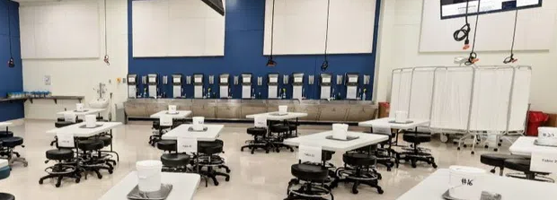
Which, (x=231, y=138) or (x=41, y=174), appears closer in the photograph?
(x=41, y=174)

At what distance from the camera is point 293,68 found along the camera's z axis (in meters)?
12.5

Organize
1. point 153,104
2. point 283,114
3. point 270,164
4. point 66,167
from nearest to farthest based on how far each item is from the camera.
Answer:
point 66,167, point 270,164, point 283,114, point 153,104

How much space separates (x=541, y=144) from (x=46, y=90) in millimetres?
11735

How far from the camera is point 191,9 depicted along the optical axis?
39.2 feet

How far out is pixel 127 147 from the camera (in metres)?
7.75

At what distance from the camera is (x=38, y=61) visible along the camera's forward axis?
37.7 feet

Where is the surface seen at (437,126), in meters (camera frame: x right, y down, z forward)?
(2.74, 0.57, 9.10)

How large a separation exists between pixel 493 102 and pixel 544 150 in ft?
13.3

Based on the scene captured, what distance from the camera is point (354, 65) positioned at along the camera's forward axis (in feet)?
41.2

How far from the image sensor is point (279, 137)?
8703 mm

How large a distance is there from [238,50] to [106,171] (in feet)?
23.6

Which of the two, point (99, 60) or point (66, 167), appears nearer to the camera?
point (66, 167)

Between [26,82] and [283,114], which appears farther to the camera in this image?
[26,82]

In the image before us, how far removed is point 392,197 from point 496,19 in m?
8.20

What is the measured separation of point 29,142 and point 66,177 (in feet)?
12.2

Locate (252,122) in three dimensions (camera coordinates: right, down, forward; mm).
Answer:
(-912, 659, 12153)

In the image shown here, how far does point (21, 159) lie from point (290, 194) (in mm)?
4566

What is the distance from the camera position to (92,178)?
205 inches

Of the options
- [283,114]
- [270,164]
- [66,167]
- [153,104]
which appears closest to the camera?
[66,167]

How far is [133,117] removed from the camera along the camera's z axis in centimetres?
1192

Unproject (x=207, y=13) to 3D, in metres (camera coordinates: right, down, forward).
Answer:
(-2.19, -2.50, 11.89)

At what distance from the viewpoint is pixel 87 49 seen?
11663 millimetres
